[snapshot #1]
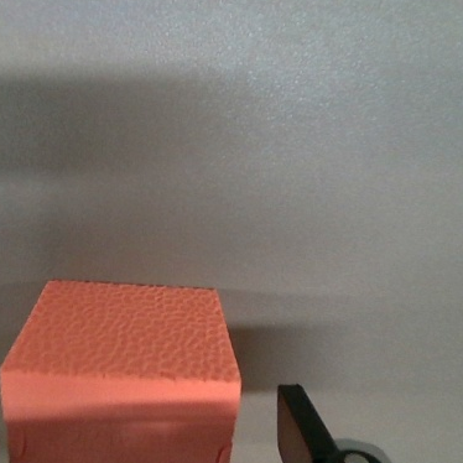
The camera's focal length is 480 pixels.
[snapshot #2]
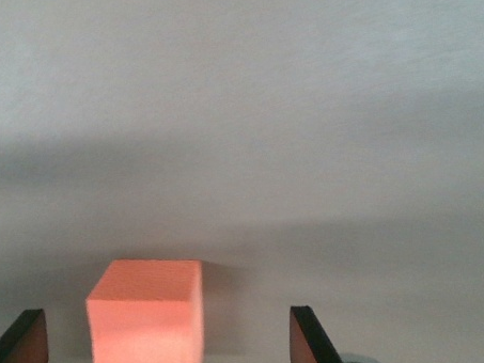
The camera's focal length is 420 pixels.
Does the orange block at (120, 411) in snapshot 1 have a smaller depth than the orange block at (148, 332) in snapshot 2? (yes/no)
yes

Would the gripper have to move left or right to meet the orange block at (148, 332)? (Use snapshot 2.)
left

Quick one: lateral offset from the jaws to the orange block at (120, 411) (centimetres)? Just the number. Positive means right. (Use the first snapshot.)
-0.2

